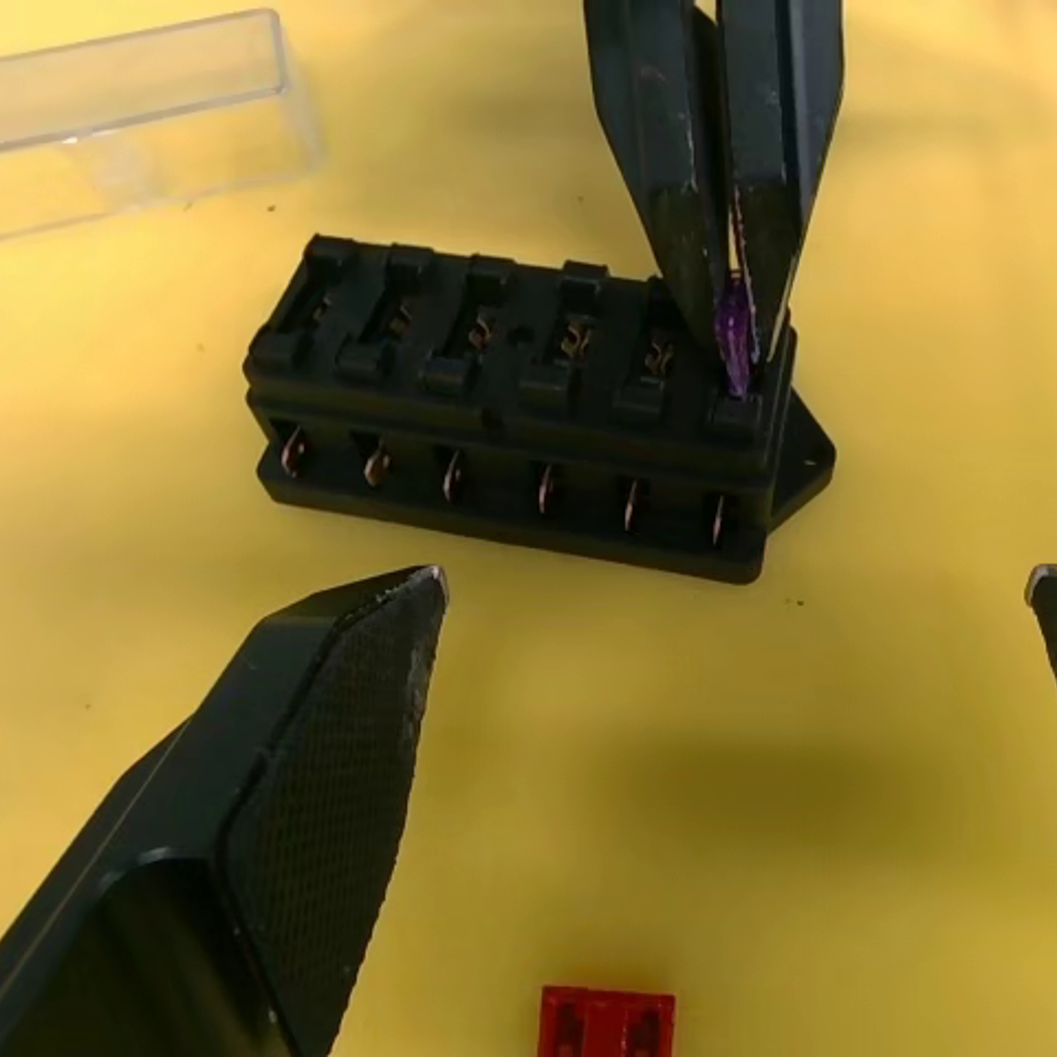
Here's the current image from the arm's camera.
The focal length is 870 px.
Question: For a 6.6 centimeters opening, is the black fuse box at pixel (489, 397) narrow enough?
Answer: Yes.

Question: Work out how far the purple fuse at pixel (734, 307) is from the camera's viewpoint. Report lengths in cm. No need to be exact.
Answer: 12 centimeters.

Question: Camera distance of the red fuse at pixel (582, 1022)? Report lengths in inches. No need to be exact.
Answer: 4 inches.

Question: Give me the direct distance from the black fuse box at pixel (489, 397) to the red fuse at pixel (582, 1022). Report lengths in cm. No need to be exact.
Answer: 9 centimeters.

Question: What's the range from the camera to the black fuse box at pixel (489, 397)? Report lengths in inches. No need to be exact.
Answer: 5 inches.

